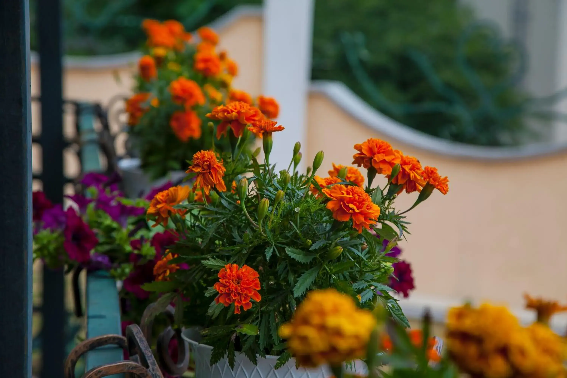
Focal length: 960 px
> Longest side of the orange marigold flower @ <352, 205> — how long, in centimeters?
Roughly 5.8 cm at its longest.
> Width of the green foliage @ <275, 255> greater than 10 cm? Reply YES or NO.
YES
> Which spans more at its longest, the cluster of orange blooms @ <407, 166> or the magenta flower @ <78, 238>?
The cluster of orange blooms is the bigger object.
> What gripper opening do I need for the yellow marigold flower @ <328, 329>, in centimeters?
I'd put it at 6.6 cm.
